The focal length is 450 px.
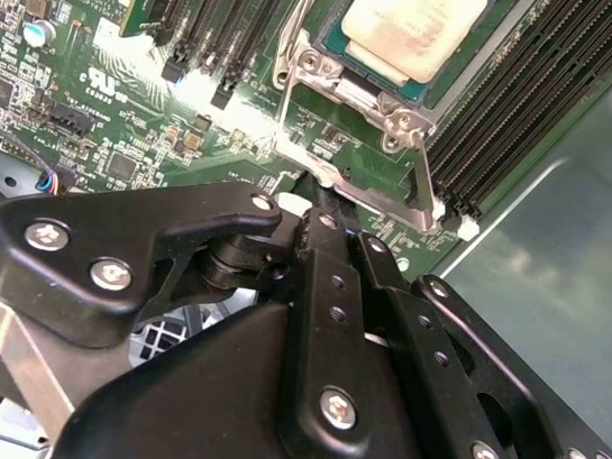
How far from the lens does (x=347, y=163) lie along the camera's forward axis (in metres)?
0.20

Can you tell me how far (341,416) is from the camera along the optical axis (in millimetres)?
62

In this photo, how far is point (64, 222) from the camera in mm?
72

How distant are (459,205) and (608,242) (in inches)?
2.34

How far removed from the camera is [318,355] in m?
0.07

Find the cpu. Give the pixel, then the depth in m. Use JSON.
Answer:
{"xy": [414, 11], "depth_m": 0.160}

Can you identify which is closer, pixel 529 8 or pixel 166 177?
pixel 529 8

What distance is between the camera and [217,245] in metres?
0.11

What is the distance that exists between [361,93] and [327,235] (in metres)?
0.09

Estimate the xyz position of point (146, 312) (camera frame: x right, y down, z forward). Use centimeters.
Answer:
(-3.3, 1.7, 9.1)

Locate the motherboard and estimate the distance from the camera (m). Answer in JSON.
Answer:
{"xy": [106, 117], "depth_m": 0.190}

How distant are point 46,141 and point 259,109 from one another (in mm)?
98

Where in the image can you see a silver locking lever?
(386,201)

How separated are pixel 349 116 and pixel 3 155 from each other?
0.16 metres

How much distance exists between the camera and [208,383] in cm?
6.4

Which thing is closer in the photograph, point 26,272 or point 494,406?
point 26,272

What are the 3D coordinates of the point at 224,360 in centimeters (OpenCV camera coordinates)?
(-1.3, 2.0, 6.9)

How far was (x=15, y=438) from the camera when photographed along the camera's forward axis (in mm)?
186

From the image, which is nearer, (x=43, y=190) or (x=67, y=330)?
(x=67, y=330)

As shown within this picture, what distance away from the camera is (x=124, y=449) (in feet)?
0.17
